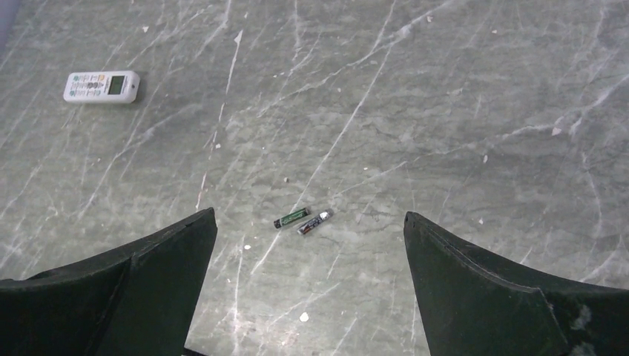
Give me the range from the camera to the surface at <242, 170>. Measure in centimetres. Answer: 41.6 cm
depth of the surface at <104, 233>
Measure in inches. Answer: 17.9 in
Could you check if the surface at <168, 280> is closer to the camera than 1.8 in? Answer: no
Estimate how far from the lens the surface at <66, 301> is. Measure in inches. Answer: 2.5 in
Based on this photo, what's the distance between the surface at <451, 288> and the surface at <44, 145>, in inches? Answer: 25.8 in
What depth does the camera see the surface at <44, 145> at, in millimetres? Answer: 521 mm
